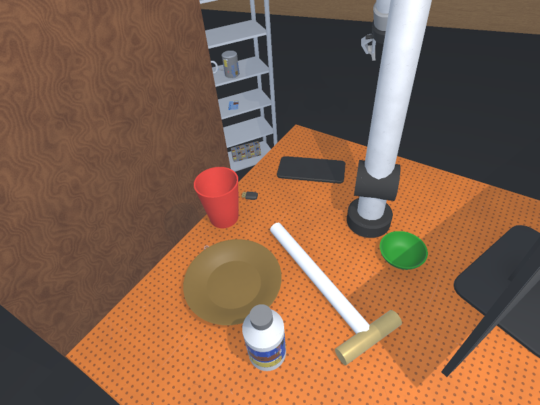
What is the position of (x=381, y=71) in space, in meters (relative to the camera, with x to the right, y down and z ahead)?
(0.157, -0.186, 0.515)

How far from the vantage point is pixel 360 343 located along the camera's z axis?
53.4 cm

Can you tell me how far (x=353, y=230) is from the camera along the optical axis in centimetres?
70.3

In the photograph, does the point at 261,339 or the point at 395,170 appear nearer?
the point at 261,339

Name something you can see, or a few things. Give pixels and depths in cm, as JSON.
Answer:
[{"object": "plug", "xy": [250, 195], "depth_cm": 78.4}, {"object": "phone", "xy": [312, 169], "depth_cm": 83.1}, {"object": "bottle", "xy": [264, 337], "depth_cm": 47.6}, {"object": "cup", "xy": [215, 186], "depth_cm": 73.7}]

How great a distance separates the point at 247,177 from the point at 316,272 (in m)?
0.307

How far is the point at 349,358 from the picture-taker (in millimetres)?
525

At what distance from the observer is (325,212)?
74.9 centimetres

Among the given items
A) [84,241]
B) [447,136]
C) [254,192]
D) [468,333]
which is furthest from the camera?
[447,136]

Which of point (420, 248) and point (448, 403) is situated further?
point (420, 248)

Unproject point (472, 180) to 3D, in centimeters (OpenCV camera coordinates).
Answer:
(43.7, -4.7, 78.6)

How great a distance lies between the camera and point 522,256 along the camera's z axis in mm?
637

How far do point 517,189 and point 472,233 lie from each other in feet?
5.176

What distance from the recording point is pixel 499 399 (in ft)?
1.626

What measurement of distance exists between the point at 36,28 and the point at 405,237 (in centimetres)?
74.6

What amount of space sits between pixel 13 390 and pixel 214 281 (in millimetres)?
1294

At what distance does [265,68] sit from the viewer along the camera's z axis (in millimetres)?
1858

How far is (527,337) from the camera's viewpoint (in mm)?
541
